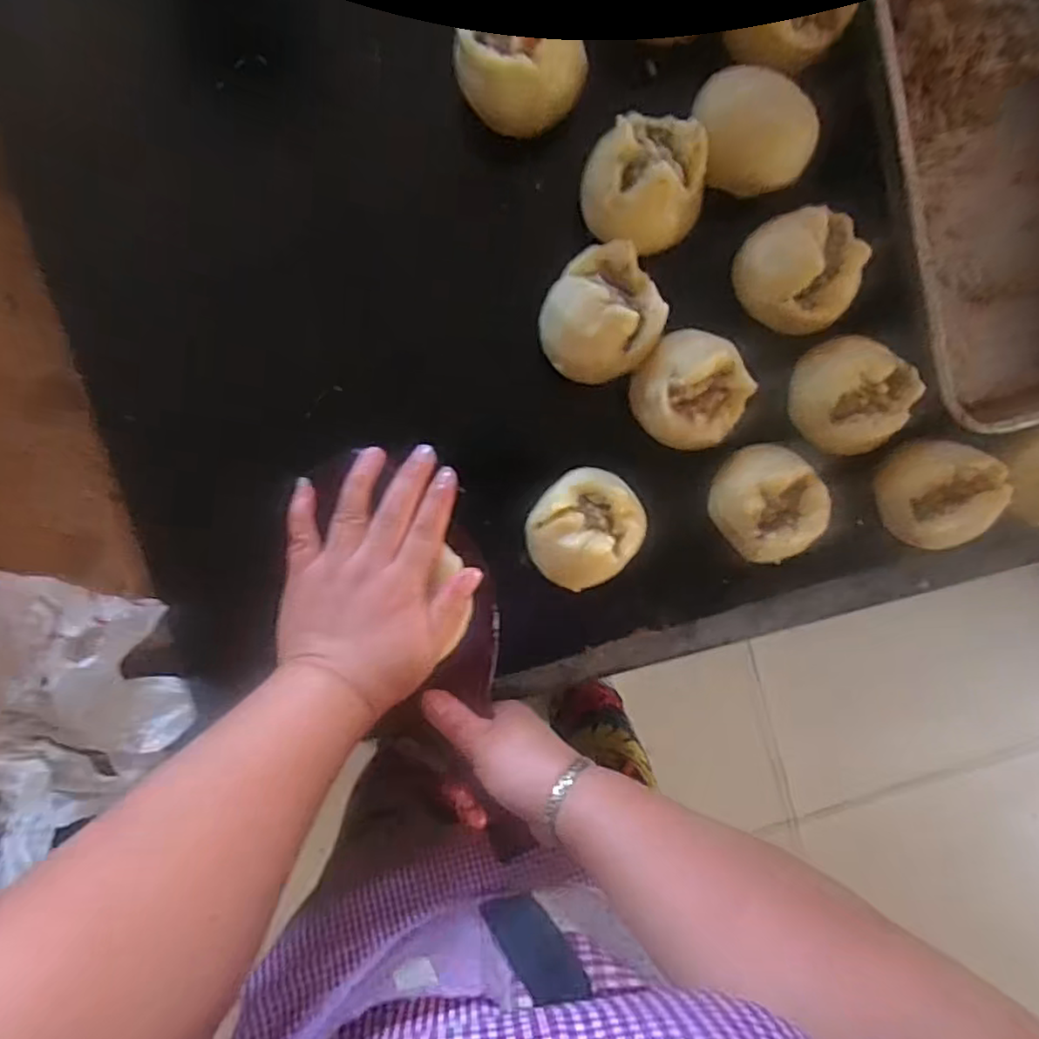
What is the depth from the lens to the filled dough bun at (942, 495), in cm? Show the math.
Edges: (873, 488), (1012, 488)
True size across the line of sight ≈ 9.5 cm
Size in pixels = 1012 - 873 = 139 px
Focal length ≈ 650 px
Depth = focal length × true size / size in pixels = 650 × 9.5 / 139 = 44.4 cm
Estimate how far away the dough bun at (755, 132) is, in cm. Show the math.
Edges: (751, 65), (751, 197)
True size across the line of sight ≈ 8.3 cm
Size in pixels = 197 - 65 = 132 px
Depth = focal length × true size / size in pixels = 650 × 8.3 / 132 = 40.9 cm
